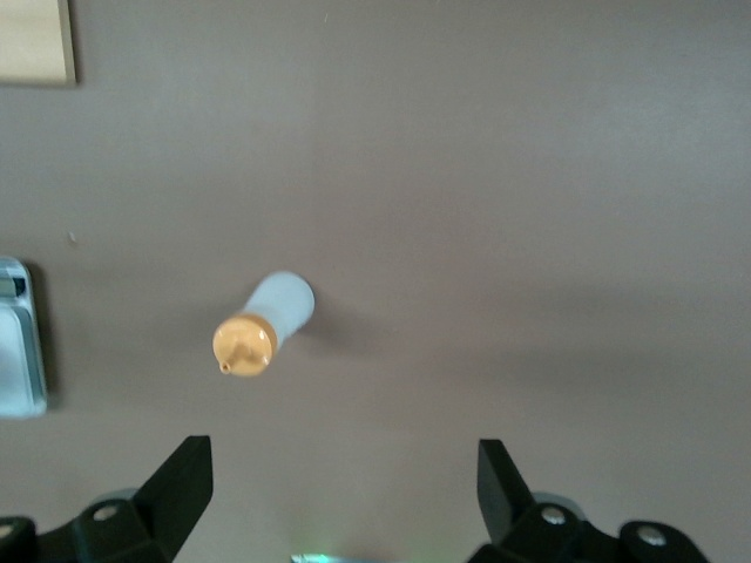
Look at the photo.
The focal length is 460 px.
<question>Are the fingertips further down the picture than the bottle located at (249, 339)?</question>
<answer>yes</answer>
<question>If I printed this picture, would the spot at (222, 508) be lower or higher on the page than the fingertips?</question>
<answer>lower</answer>
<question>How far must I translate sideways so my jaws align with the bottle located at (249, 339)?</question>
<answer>left 10 centimeters</answer>
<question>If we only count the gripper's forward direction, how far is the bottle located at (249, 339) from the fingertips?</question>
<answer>23 centimeters</answer>
